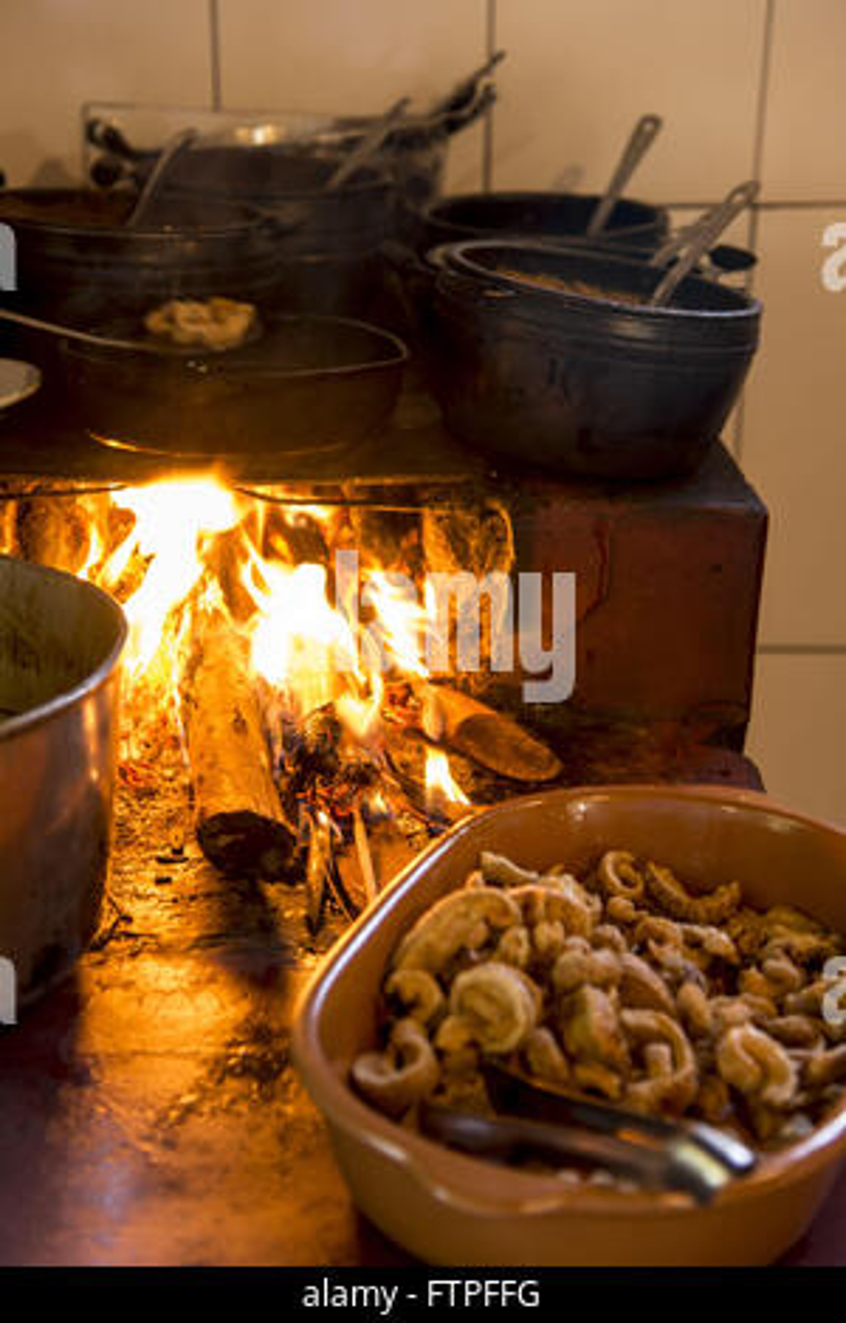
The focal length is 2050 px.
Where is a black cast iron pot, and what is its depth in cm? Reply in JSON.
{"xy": [585, 359], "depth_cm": 156.7}
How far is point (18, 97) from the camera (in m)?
2.005
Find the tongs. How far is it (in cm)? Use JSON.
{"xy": [593, 1138], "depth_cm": 113.0}
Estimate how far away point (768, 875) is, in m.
1.383
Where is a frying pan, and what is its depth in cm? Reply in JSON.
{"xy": [238, 387], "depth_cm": 157.4}
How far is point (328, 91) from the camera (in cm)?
199.9
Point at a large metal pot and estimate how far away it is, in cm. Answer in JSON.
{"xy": [537, 218], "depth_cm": 195.2}
